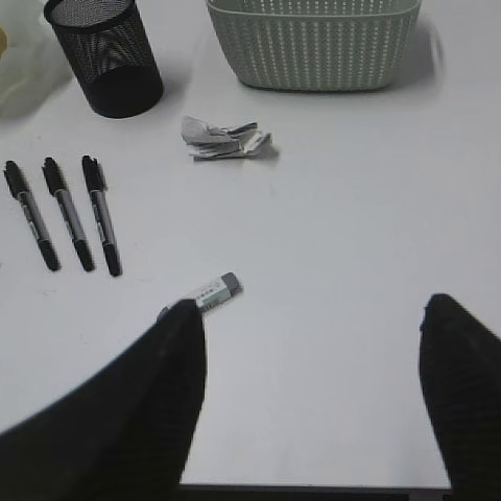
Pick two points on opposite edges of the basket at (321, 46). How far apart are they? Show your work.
True size ≈ 17.3 cm
Edge pixels: (221, 45), (405, 45)
Apparent size = 405 - 221 = 184 px
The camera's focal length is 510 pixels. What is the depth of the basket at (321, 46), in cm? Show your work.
Depth = focal length × true size / apparent size = 510 × 17.3 / 184 = 48.0 cm
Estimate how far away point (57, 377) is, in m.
0.350
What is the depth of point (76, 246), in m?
0.405
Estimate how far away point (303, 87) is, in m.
0.515
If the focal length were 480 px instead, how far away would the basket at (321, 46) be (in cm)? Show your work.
Depth = focal length × true size / apparent size = 480 × 17.3 / 184 = 45.1 cm
